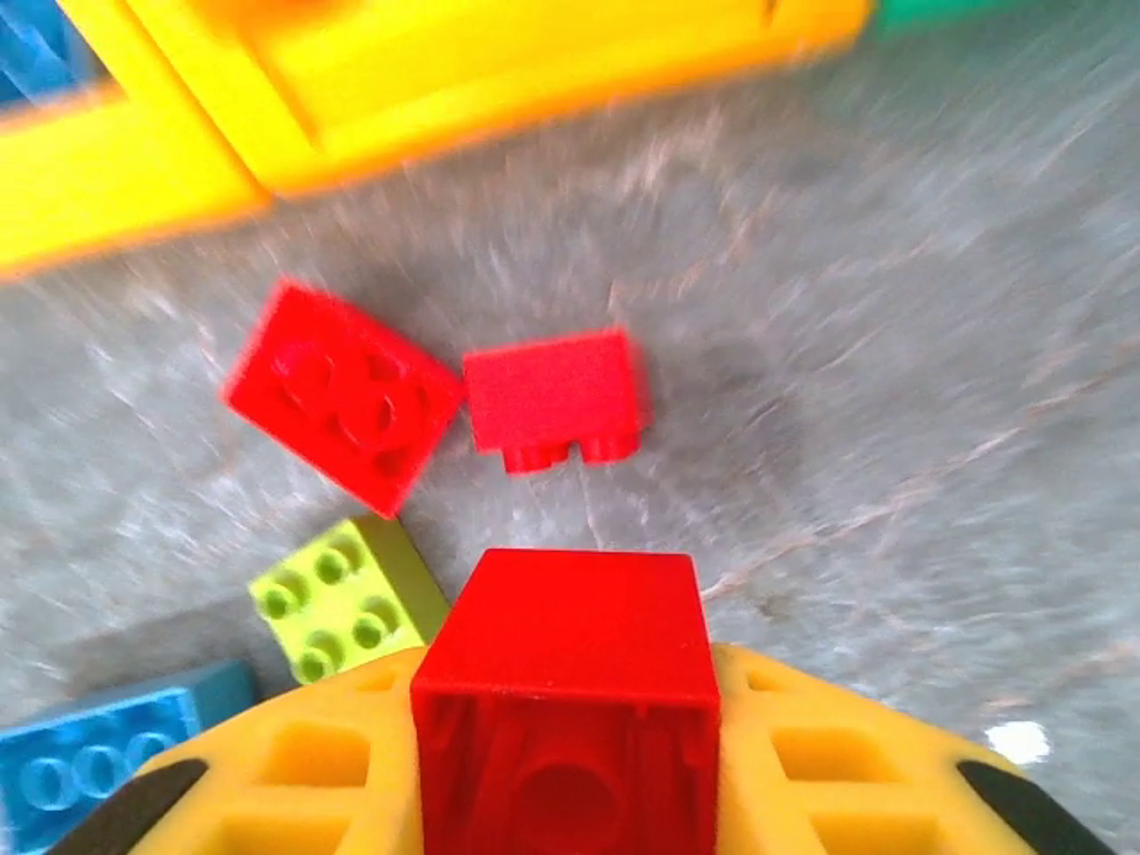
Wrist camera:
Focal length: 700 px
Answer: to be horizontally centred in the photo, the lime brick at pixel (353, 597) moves right.
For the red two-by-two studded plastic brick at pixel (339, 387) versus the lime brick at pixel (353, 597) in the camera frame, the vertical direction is up.
